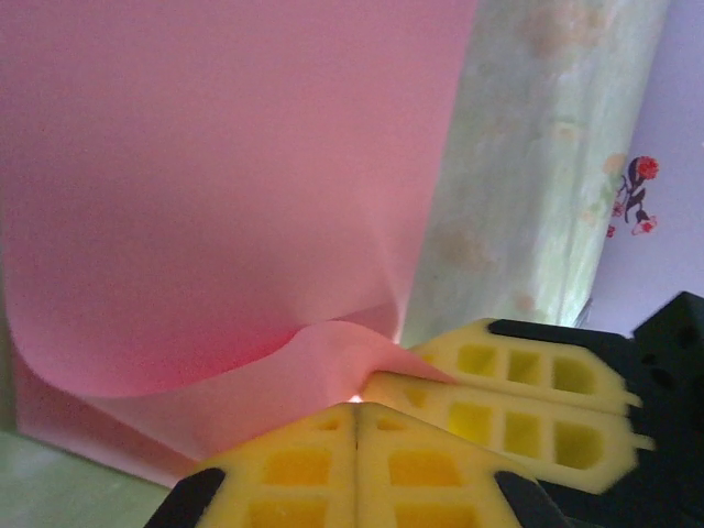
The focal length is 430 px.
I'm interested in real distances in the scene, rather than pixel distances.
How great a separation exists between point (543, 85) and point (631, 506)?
0.168m

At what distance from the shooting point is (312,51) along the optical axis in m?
0.078

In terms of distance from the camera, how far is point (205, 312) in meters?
0.073

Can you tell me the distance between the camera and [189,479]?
0.062 m

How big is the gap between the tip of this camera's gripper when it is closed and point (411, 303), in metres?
0.050

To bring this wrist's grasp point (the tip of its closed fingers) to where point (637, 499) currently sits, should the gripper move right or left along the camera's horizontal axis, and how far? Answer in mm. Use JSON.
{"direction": "right", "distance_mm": 57}

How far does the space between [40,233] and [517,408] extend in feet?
0.332

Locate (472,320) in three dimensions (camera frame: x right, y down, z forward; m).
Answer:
(0.054, 0.026, 0.194)

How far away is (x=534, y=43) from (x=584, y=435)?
144mm

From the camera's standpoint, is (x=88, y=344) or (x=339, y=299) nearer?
(x=88, y=344)

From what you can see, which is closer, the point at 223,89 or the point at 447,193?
the point at 223,89

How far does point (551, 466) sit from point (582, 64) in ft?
0.746

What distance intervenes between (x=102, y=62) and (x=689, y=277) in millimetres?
687

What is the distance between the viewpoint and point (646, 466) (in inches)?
3.62

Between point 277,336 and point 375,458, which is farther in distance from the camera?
point 277,336

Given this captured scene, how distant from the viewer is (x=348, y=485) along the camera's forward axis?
0.199 ft

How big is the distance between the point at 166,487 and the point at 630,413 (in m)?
0.103

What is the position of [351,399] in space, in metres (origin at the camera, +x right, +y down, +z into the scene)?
(0.000, 0.037, 0.116)

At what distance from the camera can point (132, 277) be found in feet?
0.202

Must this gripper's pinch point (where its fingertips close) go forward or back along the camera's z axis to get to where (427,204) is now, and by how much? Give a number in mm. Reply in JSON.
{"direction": "forward", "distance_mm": 35}

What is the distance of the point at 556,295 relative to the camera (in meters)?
0.362

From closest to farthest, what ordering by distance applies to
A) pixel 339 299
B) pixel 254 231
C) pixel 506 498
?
1. pixel 506 498
2. pixel 254 231
3. pixel 339 299

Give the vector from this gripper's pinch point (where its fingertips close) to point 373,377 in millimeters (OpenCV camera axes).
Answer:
(5, 1, 21)

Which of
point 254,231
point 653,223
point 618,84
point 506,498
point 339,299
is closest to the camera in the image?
point 506,498

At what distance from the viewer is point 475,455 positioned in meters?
0.068

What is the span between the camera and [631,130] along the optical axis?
49.3 cm

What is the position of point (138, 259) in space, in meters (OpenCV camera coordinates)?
(-0.031, -0.001, 0.062)
